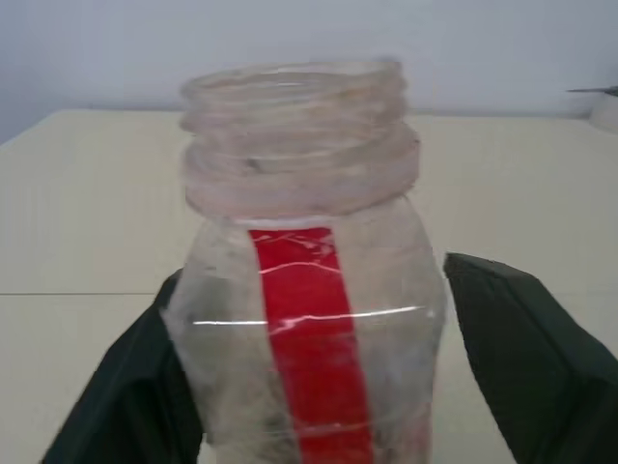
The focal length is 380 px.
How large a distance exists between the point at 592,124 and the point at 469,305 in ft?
2.082

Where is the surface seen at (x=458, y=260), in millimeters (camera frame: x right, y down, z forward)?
(37, 7, 96)

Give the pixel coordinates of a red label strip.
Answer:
(309, 338)

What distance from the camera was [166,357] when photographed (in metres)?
0.063

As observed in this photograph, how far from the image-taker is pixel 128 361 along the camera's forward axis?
61 mm

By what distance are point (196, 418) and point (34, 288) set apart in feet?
0.837

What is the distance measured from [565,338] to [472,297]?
0.076ft

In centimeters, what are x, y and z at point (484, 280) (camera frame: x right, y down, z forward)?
(3.6, 1.0, 7.9)

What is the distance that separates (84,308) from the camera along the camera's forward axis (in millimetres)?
245

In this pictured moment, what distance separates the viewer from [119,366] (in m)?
0.061

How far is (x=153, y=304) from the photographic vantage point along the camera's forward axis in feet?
0.252

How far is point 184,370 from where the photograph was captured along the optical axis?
67 millimetres

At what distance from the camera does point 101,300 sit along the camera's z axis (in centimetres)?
25.2

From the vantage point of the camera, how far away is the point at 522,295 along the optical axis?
70mm
